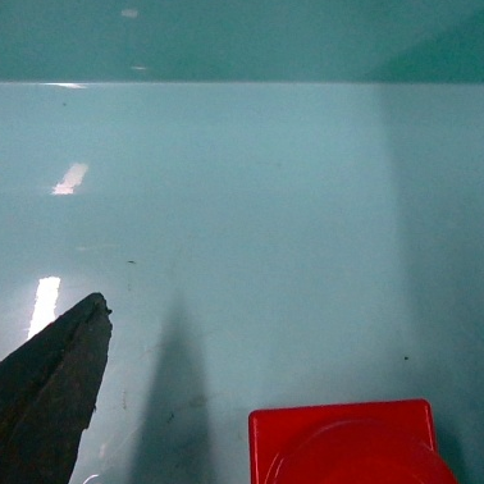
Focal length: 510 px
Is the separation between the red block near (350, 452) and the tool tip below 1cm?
No
